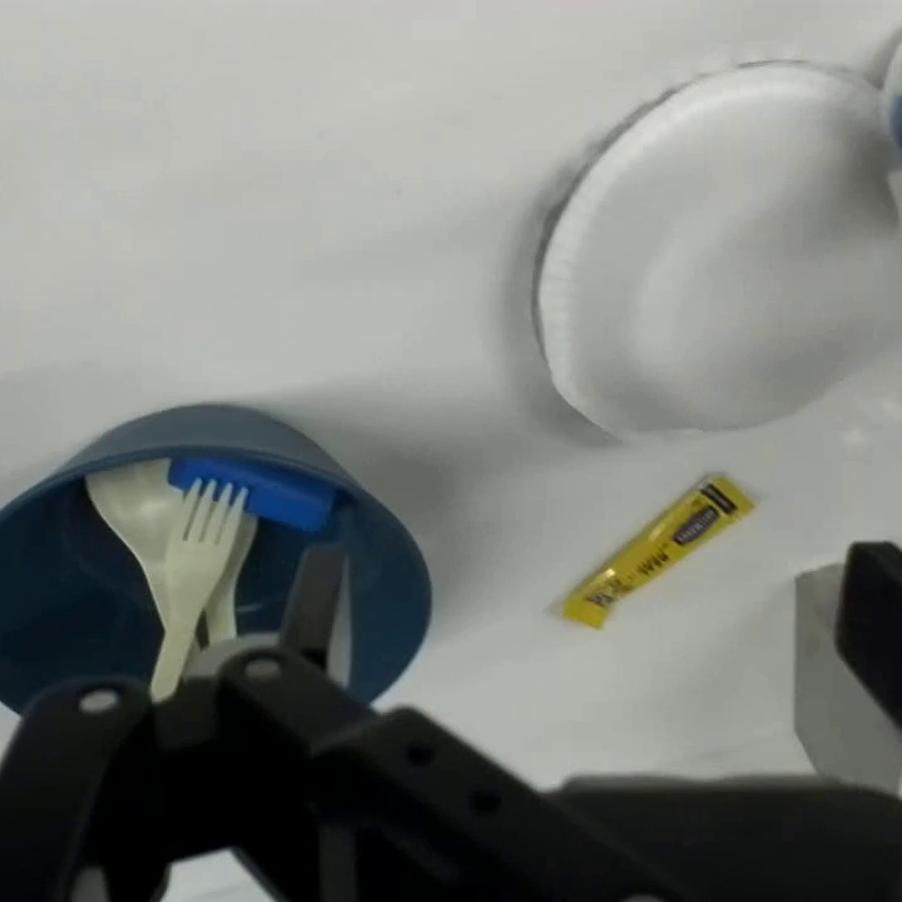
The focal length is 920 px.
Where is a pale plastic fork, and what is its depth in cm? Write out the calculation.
Location: (207, 524)
Edges: (154, 671), (222, 487)
Size in pixels = √((222 - 154)² + (671 - 487)²) = 196 px
True size ≈ 8.4 cm
Depth = focal length × true size / size in pixels = 920 × 8.4 / 196 = 39.4 cm
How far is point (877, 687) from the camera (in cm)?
14.7
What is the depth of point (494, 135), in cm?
31.3
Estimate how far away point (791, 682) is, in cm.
59.0
